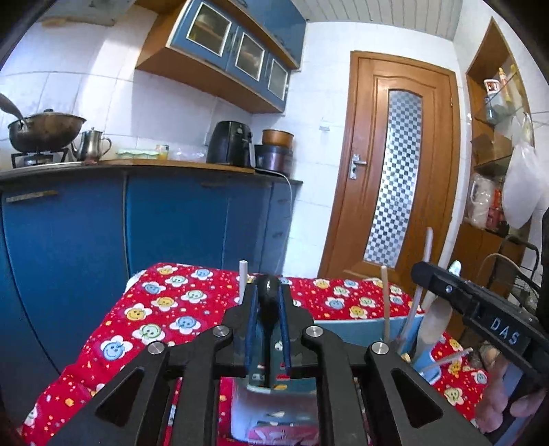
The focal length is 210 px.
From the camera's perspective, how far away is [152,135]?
0.93 m

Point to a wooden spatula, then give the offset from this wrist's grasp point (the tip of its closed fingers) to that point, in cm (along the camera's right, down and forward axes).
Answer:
(437, 319), offset (15.9, 4.5, 1.1)

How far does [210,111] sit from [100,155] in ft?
2.69

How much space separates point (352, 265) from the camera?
145.5cm

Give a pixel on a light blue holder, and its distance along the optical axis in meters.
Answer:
(346, 328), 0.148 meters

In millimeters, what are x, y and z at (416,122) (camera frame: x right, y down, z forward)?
(1010, -781, 1053)

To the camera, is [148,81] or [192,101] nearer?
[148,81]

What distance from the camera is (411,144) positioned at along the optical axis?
1112mm

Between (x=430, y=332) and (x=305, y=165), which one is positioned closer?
(x=430, y=332)

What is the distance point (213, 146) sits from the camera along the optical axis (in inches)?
44.50

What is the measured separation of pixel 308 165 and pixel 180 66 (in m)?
1.10

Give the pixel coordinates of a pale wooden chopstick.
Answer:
[385,302]

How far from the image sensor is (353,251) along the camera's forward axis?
4.722ft

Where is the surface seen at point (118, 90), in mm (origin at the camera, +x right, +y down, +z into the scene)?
(-735, -706, 645)

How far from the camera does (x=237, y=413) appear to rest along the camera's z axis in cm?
10.0

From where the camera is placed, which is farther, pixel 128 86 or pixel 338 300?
pixel 128 86

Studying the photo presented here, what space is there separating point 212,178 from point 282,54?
118.6cm

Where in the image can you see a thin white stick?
(242, 281)

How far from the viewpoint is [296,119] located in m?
1.45

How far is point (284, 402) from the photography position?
3.40 inches

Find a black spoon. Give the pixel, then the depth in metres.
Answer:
(268, 295), 0.111 metres

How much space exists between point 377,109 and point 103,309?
181.9 centimetres
